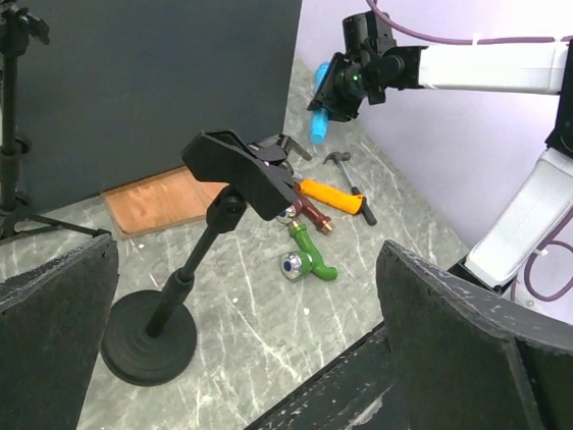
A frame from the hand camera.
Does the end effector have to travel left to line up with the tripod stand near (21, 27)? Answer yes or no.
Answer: yes
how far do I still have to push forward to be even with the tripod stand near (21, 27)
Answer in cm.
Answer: 19.6cm
